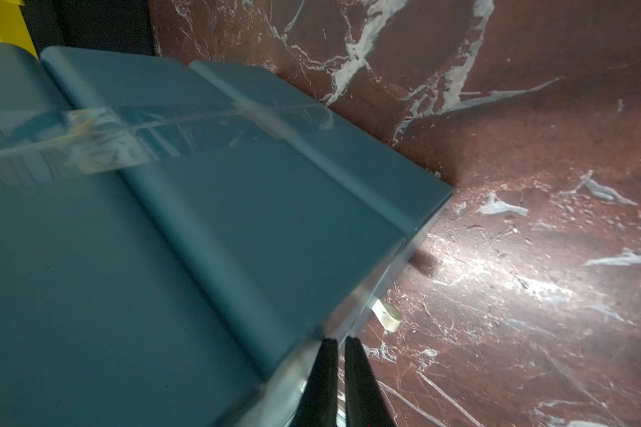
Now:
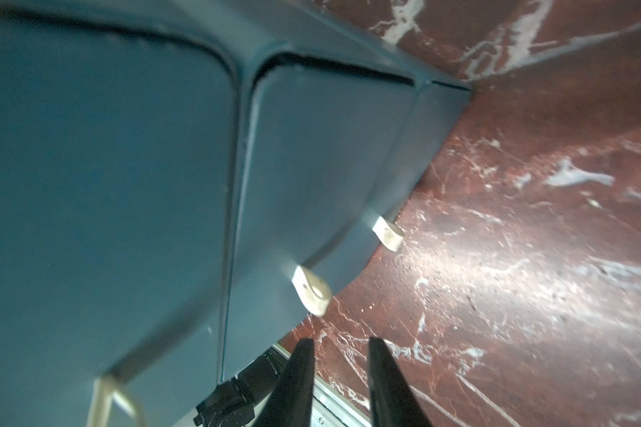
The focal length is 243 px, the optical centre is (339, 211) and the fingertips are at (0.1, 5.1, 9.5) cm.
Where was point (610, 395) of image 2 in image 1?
[534, 387]
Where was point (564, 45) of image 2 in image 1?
[486, 97]
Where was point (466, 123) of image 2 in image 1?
[414, 155]
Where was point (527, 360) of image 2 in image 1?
[471, 359]
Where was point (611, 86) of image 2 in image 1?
[522, 135]
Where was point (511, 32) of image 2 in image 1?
[445, 79]
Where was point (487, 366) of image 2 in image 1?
[441, 364]
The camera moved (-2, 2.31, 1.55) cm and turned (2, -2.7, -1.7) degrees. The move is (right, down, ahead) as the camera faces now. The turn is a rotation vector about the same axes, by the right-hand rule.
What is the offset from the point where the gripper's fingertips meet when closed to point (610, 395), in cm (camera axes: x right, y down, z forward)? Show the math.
In image 1: (534, 387)
Lens distortion: small
Without the rotation = (534, 387) rotated by (-2, 2.7, 1.7) degrees = (554, 414)
Shift in x = 554 − 610 = -56 px
Pixels from centre = 554 − 339 = 215 px
Depth = (focal length × move right − pixels from centre × move ahead) / shift = (243 × (-2) − 215 × 1.55) / (-56) = (-486 − 333.25) / (-56) = -819.25 / (-56) = 14.6 cm
Right of the camera ≈ 16.3 cm
Down from the camera ≈ 10.3 cm
From the fingertips = (right, down, depth) − fingertips = (16.3, 10.3, 14.6) − (0.1, 5.1, 9.5) = (16.2, 5.2, 5.1) cm
Between the fingers? no
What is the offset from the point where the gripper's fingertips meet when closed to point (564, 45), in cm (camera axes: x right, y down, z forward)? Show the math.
In image 1: (486, 97)
Lens distortion: small
Without the rotation = (486, 97) rotated by (-2, 2.7, 1.7) degrees = (503, 109)
Shift in y = 109 − 45 = 64 px
Pixels from centre = 109 − 211 = -102 px
Depth = (focal length × move down − pixels from centre × move ahead) / shift = (243 × 2.31 − (-102) × 1.55) / 64 = (561.33 − (-158.1)) / 64 = 719.43 / 64 = 11.2 cm
Right of the camera ≈ 10.5 cm
Down from the camera ≈ -7.2 cm
From the fingertips = (right, down, depth) − fingertips = (10.5, -7.2, 11.2) − (0.1, 5.1, 9.5) = (10.4, -12.3, 1.7) cm
Between the fingers? no
